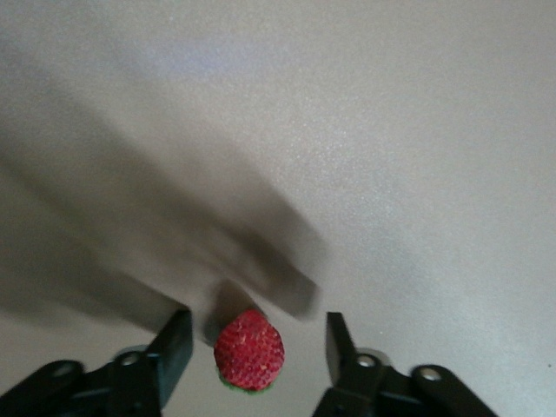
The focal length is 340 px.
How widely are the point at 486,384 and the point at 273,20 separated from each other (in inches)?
9.59

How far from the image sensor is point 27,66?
101 millimetres

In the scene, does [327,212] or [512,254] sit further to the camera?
[512,254]

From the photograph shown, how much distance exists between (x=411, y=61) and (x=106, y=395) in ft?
0.500

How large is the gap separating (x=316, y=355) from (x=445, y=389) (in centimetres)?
8.5

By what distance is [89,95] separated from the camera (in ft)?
0.352

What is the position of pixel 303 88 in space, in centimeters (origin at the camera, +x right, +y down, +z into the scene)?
(0.8, -4.4, 11.9)

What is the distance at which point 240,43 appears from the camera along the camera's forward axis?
110 millimetres

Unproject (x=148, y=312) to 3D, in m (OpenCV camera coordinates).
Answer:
(-0.057, 0.043, 0.144)

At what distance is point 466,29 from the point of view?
4.79 inches

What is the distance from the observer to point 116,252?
0.130 meters

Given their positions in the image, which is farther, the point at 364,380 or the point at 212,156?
the point at 212,156

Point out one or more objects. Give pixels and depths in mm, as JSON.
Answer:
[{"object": "small red strawberry", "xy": [249, 350], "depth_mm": 139}]

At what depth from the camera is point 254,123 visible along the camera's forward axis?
121mm

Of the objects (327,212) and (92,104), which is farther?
(327,212)

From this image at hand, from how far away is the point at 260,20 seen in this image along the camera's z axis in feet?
0.355

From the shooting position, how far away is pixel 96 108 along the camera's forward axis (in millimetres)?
109

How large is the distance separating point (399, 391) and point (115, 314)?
0.373ft
